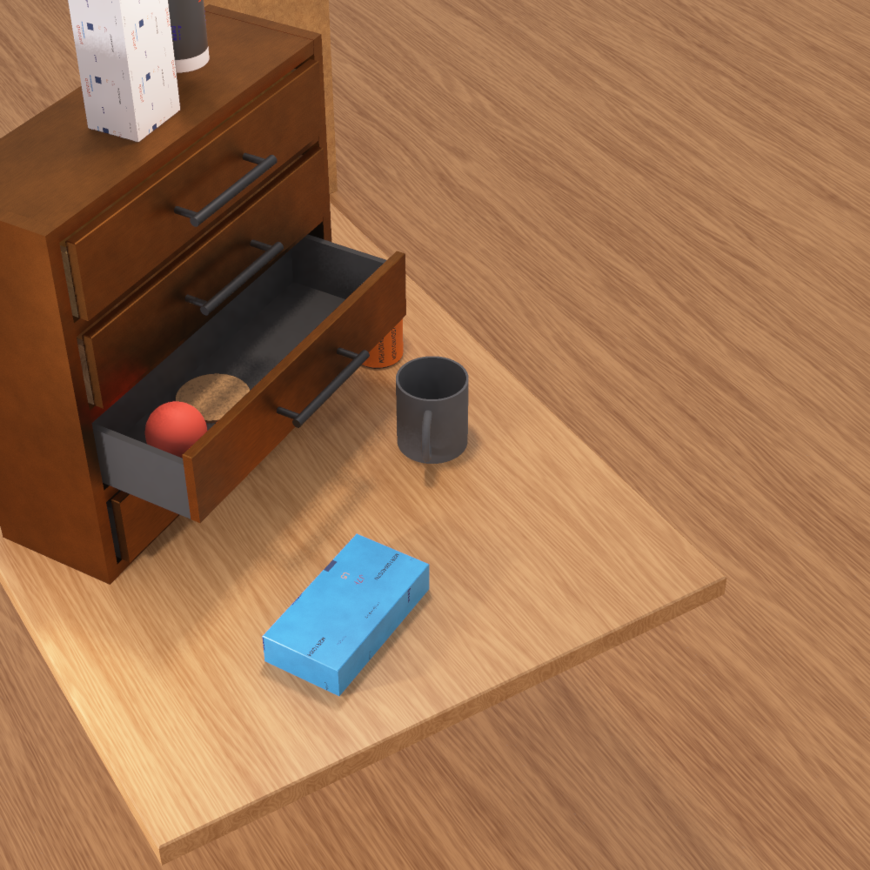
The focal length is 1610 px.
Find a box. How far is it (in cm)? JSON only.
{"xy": [346, 614], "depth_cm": 170.9}
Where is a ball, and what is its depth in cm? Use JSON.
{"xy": [175, 427], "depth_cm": 171.3}
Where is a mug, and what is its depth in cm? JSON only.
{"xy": [431, 419], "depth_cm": 191.0}
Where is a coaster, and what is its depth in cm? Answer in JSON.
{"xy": [212, 394], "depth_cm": 184.3}
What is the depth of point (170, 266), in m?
1.694
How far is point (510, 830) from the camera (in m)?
2.348
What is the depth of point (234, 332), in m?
1.936
